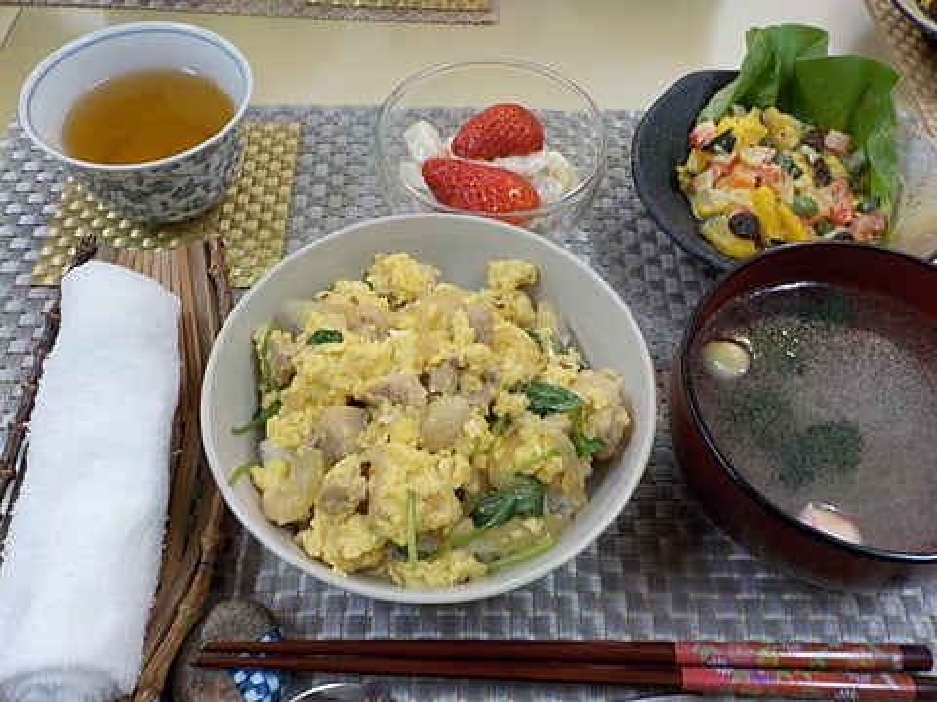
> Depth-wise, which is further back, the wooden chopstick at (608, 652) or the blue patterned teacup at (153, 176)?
the blue patterned teacup
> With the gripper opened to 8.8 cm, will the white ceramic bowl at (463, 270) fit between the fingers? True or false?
false
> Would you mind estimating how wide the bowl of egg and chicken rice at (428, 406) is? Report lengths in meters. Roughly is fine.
~0.15 m
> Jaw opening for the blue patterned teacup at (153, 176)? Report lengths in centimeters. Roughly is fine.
~9 cm
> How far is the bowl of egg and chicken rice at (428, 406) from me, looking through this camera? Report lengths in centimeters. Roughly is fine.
~41 cm
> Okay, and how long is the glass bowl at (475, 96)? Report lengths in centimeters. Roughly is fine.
~10 cm
